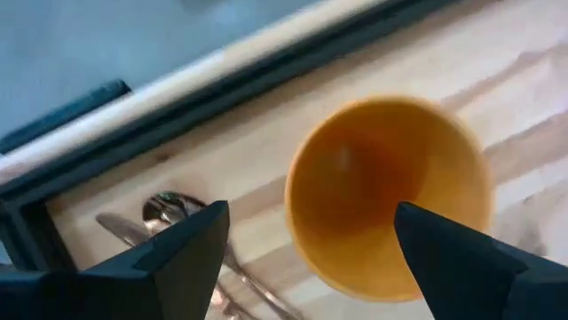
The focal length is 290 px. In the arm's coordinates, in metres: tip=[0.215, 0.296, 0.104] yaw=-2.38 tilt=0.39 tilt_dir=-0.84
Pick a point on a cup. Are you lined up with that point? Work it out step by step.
Cup: at (386, 196)
Spot straight below the gripper: (310, 208)
Gap right in the image ≈ 0.054 m
Gap up in the image ≈ 0.000 m
Image right, in the arm's axes = (cos(yaw), sin(yaw)) = (cos(-2.38), sin(-2.38)) = (-0.724, -0.690)
Image up, in the arm's axes = (-sin(yaw), cos(yaw)) = (0.690, -0.724)
Move = gap right × image right + gap up × image up = 0.054 × (-0.724, -0.690) + 0.000 × (0.690, -0.724) = (-0.039, -0.037) m
Target = tip + move = (0.215, 0.296) + (-0.039, -0.037) = (0.176, 0.259) m
Distance to move = √((-0.039)² + (-0.037)²) = 0.054 m
Lined up (within 0.02 m)? 0.054 ≥ 0.02, so no
